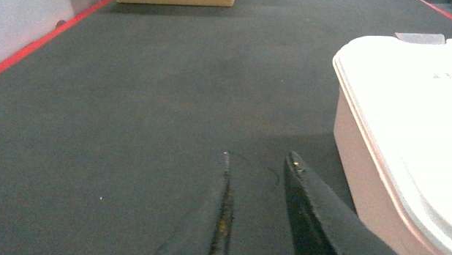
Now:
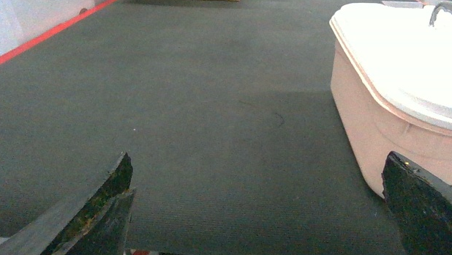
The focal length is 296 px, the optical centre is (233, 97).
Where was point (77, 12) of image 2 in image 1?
[54, 26]
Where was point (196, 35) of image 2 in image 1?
[182, 54]
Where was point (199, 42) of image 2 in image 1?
[185, 65]
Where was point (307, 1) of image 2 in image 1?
[305, 5]
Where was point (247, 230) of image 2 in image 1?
out of view
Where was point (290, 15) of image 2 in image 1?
[287, 25]
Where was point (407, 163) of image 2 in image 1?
out of view
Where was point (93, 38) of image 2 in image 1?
[67, 61]
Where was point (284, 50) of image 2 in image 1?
[280, 74]
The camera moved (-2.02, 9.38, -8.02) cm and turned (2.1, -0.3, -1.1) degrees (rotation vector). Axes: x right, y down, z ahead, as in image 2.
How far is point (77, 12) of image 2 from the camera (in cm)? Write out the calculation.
Same point in image 1: (54, 26)
Lens distortion: small
Corrected for the turn = (54, 26) rotated by (-2.1, 0.3, 1.1) degrees = (59, 34)
Disparity in y = 34 - 12 = 22 px
Pixels from centre = 34 - 97 = -63 px
Depth = (focal length * move down - pixels from centre * move ahead) / disparity = (296 * 9.38 - (-63) * (-8.02)) / 22 = (2776.48 - 505.26) / 22 = 2271.22 / 22 = 103.2 cm
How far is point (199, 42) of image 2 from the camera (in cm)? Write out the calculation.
Same point in image 1: (185, 65)
Lens distortion: small
Corrected for the turn = (185, 65) rotated by (-2.1, 0.3, 1.1) degrees = (187, 75)
Disparity in y = 75 - 42 = 33 px
Pixels from centre = 75 - 97 = -22 px
Depth = (focal length * move down - pixels from centre * move ahead) / disparity = (296 * 9.38 - (-22) * (-8.02)) / 33 = (2776.48 - 176.44) / 33 = 2600.04 / 33 = 78.8 cm
